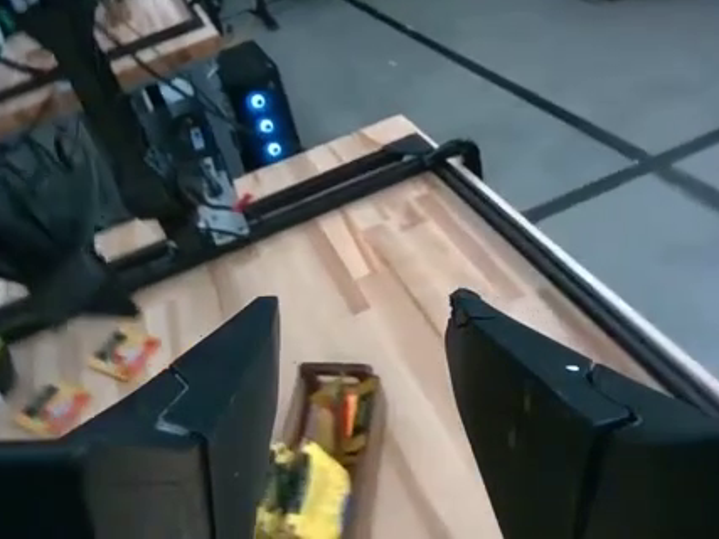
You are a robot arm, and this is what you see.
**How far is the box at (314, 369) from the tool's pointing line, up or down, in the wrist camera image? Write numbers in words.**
down by twenty-four centimetres

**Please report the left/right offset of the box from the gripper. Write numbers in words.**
left by two centimetres

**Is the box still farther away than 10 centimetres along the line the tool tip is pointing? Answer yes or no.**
yes

